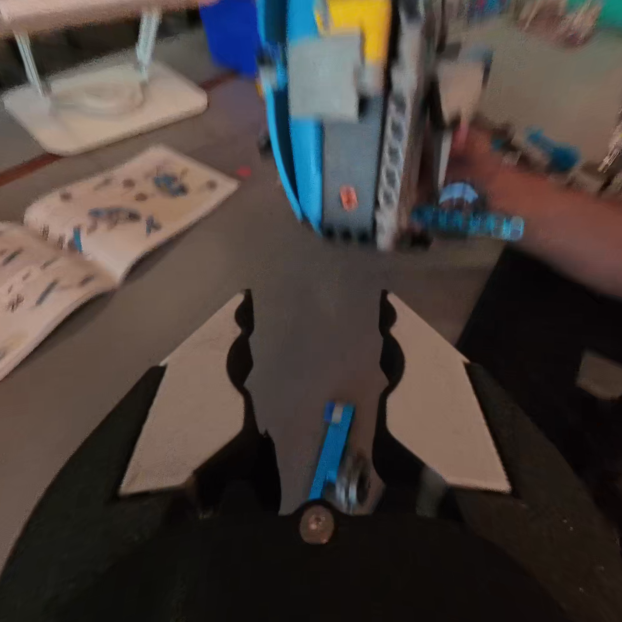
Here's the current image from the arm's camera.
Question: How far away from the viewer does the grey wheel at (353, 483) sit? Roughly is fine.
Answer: 198mm

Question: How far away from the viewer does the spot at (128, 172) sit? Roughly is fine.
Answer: 385mm

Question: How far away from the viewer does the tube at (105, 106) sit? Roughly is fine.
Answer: 442mm

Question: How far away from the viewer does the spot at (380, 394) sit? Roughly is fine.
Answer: 264mm

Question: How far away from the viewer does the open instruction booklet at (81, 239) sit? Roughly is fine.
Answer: 314mm

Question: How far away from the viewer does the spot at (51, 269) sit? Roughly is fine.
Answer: 288mm

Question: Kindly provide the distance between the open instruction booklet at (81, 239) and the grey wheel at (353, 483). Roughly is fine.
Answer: 328mm

